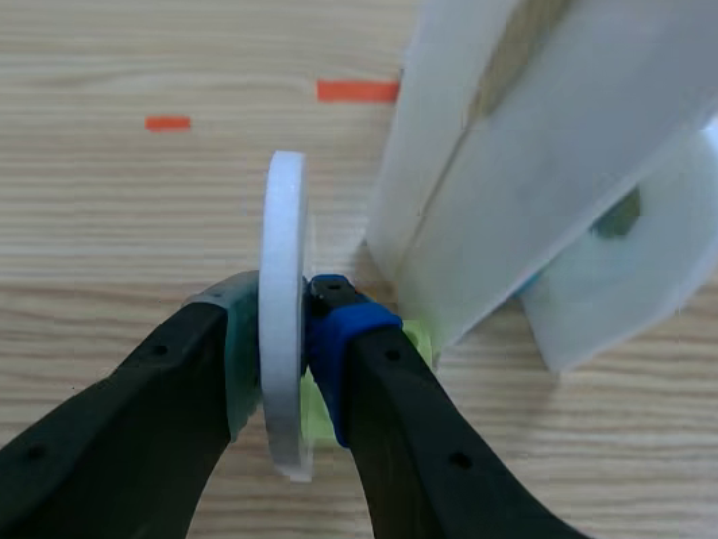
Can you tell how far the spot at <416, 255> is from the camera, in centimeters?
15.6
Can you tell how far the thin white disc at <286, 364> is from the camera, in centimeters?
9.0
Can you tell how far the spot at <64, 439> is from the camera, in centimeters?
6.1
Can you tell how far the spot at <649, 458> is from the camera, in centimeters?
17.3
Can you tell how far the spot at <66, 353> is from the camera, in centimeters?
16.6
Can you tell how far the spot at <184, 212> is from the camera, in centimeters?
18.9
